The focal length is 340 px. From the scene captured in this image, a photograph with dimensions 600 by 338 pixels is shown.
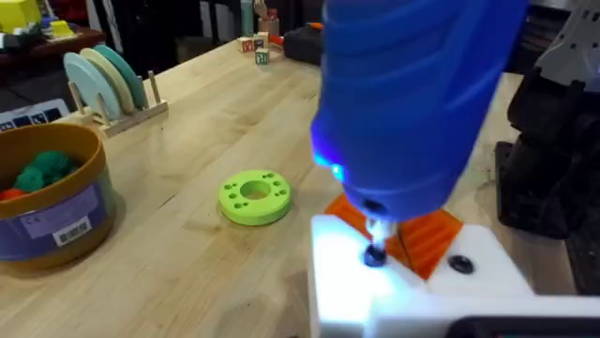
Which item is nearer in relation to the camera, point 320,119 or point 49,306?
point 320,119

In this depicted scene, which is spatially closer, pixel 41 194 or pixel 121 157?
pixel 41 194

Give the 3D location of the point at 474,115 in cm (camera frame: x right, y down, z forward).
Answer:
(5.2, -1.7, 9.9)

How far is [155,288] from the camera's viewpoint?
325mm

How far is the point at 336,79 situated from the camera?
0.321 feet

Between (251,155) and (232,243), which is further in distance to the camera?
(251,155)

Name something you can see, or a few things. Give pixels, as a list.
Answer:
- white holder [394,281]
- screw [374,254]

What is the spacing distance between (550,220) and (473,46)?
1.332ft

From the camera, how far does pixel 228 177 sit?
0.467 meters

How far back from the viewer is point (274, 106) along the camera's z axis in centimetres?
65.2

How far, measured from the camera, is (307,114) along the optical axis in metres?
0.630

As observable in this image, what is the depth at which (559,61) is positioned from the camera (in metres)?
0.338

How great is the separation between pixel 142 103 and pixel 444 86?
0.590 metres

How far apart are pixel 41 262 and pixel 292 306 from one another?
0.240m

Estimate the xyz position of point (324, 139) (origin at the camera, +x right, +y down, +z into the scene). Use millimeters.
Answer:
(8, -10, 102)

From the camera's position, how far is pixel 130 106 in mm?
563

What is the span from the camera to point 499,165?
0.488 m

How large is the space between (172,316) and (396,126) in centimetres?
28.7
